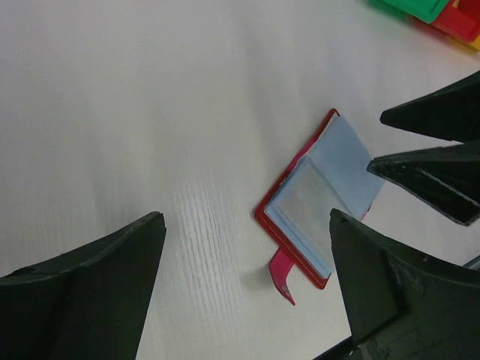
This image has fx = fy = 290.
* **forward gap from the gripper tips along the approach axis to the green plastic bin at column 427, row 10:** 0.347 meters
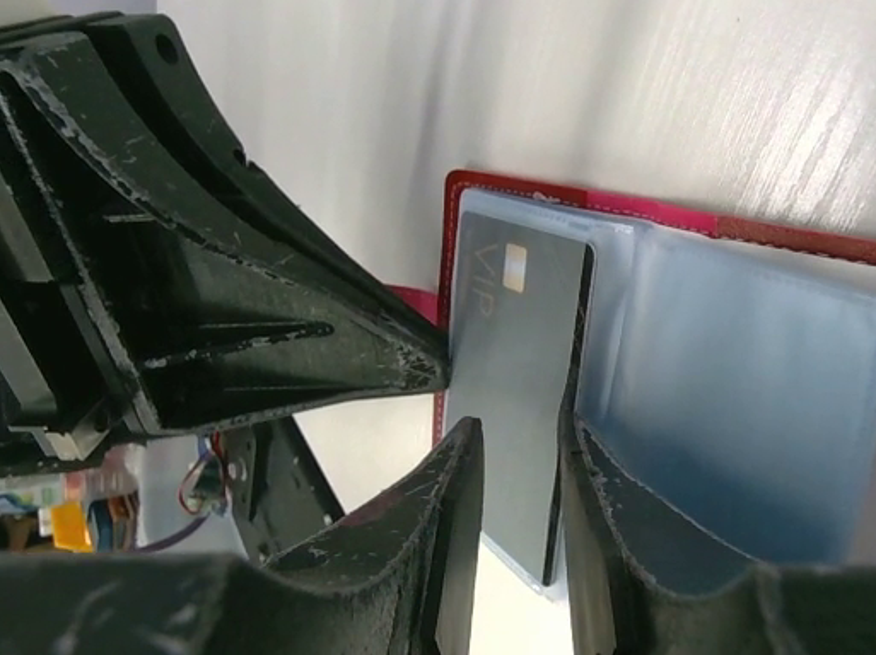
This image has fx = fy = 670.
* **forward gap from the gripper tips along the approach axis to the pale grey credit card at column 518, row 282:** 0.037 meters
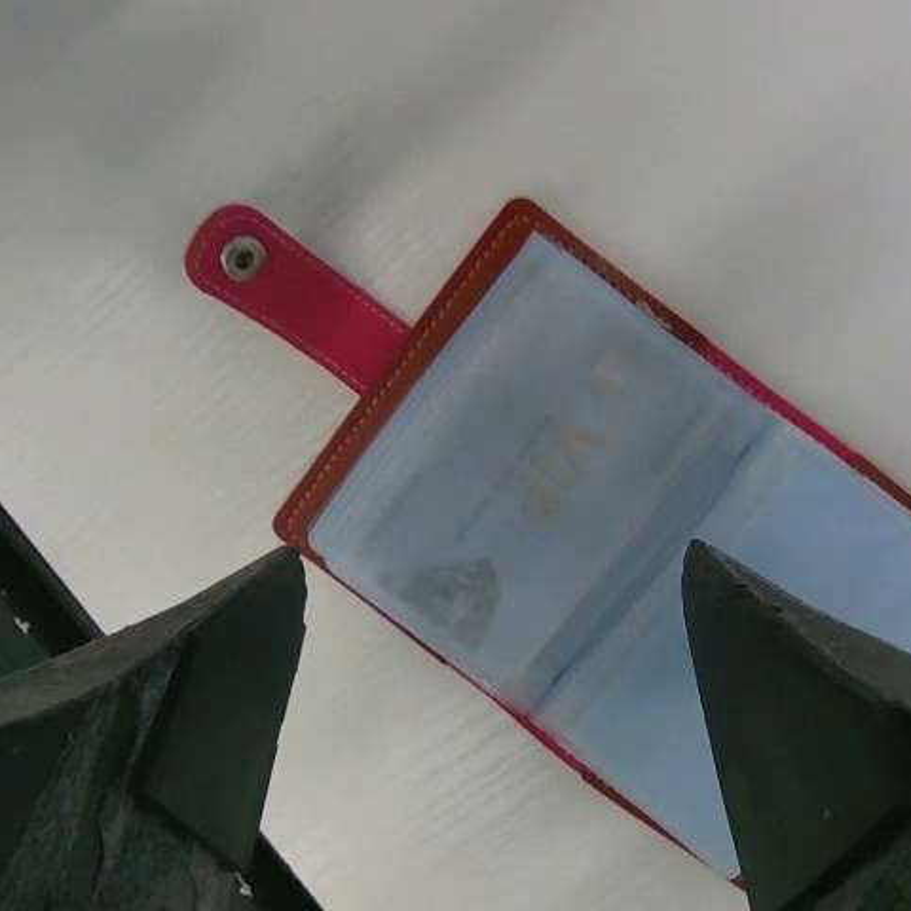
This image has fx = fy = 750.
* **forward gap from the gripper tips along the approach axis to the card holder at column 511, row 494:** 0.028 meters
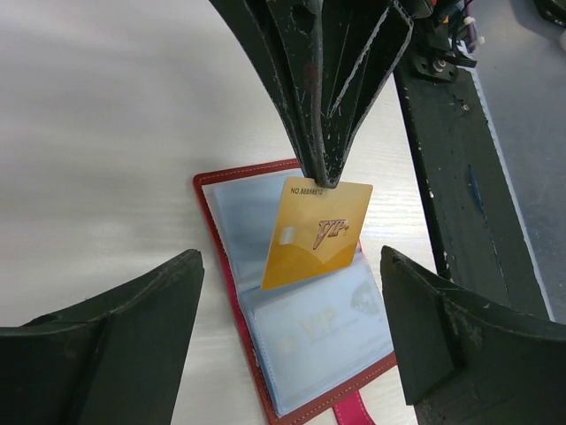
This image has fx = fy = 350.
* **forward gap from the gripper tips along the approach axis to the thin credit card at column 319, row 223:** 0.027 meters
